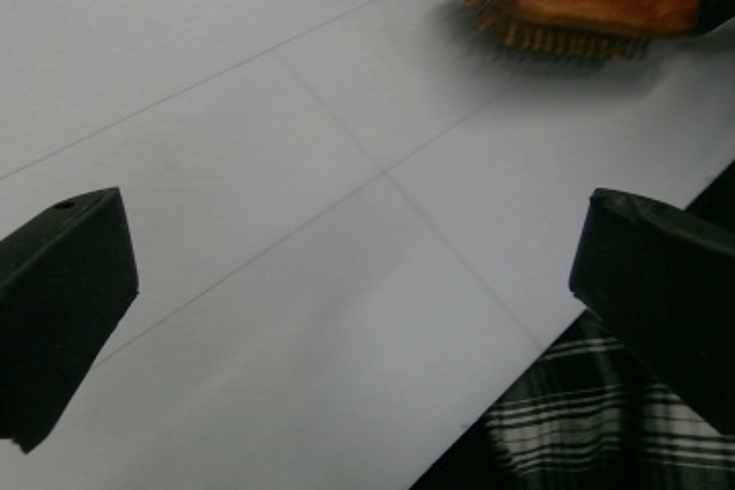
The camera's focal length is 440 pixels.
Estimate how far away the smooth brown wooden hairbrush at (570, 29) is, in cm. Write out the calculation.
Actual size ≈ 12.8 cm
Edges: (482, 29), (711, 29)
Size in the image = 711 - 482 = 229 px
Depth = focal length * actual size / size in the image = 440 * 12.8 / 229 = 24.6 cm
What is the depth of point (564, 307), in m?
0.199
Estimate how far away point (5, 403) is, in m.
0.057
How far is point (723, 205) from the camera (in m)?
0.242
